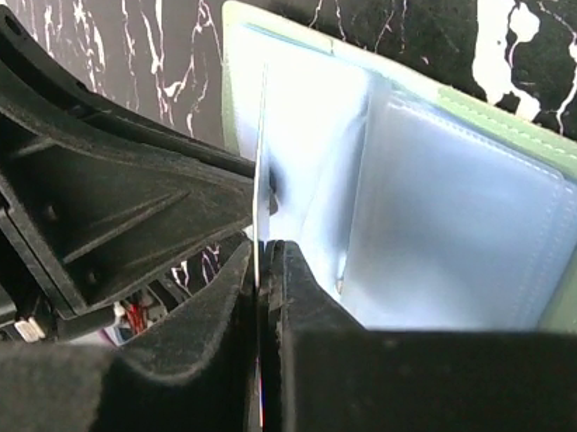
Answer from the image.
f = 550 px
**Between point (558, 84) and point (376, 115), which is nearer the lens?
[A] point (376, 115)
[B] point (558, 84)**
B

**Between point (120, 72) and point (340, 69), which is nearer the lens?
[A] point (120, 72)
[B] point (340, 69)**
B

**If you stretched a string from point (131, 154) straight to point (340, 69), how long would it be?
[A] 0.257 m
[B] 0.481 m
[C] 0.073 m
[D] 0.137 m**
C

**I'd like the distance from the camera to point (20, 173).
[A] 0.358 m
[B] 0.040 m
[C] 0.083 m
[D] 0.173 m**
D

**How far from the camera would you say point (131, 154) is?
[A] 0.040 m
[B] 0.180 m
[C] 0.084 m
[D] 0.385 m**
B

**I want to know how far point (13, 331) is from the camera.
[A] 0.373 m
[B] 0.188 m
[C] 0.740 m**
B

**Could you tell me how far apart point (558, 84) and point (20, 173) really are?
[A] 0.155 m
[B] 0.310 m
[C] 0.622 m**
A

